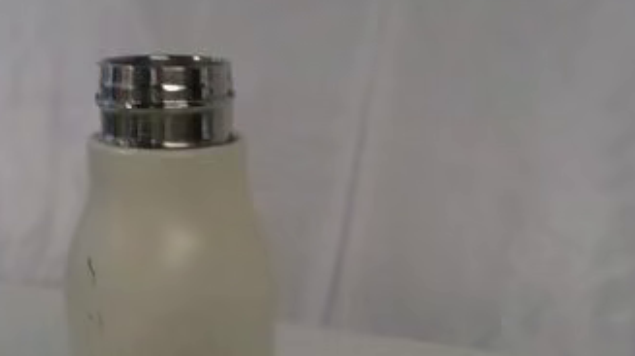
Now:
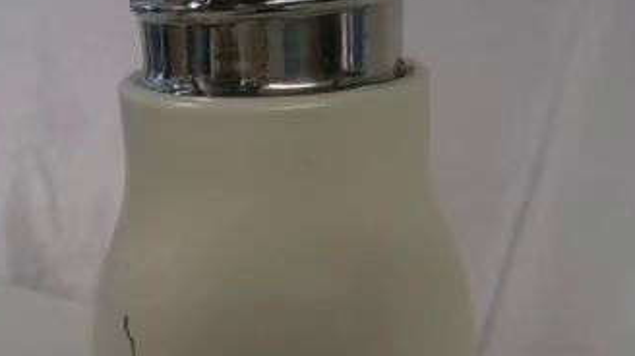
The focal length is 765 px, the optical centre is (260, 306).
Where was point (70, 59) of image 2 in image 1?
out of view
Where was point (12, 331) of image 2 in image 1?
out of view
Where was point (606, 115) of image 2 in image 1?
[409, 80]
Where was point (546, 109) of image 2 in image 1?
[363, 79]
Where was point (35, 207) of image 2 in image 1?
out of view
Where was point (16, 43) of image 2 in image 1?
out of view
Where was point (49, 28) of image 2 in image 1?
out of view
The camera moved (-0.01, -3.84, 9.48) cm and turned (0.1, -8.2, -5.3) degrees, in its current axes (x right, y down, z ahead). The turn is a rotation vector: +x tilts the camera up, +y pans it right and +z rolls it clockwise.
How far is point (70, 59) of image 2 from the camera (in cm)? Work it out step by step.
In image 1: out of view, so can't triangulate
Depth ≈ 60.6 cm
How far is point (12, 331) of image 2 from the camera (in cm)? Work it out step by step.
In image 1: out of view, so can't triangulate
Depth ≈ 56.1 cm
